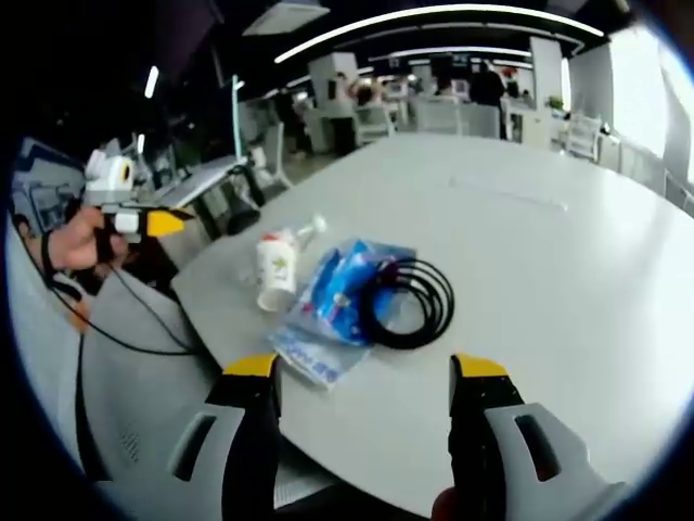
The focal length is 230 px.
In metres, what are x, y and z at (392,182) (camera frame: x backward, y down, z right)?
(-0.558, -0.180, 0.085)

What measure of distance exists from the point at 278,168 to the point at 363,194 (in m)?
1.16

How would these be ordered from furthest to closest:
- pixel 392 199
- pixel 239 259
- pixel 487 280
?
pixel 392 199
pixel 239 259
pixel 487 280

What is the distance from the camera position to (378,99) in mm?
2442

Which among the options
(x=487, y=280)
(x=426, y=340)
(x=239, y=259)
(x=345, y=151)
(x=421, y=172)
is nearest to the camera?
(x=426, y=340)

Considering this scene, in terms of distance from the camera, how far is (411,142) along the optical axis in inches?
34.15

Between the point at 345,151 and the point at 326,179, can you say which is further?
the point at 345,151

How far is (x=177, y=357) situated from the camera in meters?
0.25

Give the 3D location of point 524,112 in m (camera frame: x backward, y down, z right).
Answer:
(-1.905, -1.784, 2.086)

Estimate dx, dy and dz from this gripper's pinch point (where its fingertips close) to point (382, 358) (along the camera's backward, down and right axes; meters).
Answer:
(-0.096, 0.054, 0.014)

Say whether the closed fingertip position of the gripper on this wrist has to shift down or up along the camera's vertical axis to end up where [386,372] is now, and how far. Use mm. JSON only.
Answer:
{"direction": "down", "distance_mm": 65}

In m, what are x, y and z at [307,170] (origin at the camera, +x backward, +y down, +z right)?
(-3.193, -1.230, -0.751)

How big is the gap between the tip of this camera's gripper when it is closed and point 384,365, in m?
0.11

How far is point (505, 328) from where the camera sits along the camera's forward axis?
214 millimetres

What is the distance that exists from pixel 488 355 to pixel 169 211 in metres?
0.40

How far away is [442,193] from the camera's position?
0.47 m

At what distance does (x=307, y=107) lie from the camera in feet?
11.89

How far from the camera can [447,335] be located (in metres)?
0.23

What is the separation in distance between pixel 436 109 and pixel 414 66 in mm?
2705

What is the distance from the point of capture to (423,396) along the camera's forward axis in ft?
0.60

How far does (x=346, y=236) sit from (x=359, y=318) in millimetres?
193

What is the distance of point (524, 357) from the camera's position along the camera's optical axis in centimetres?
17.9

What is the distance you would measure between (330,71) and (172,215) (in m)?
4.19

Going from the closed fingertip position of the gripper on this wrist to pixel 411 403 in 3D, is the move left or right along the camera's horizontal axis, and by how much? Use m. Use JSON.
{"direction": "right", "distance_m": 0.039}

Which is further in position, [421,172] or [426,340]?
[421,172]

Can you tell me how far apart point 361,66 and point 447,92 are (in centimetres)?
170.2

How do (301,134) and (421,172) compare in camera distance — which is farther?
(301,134)
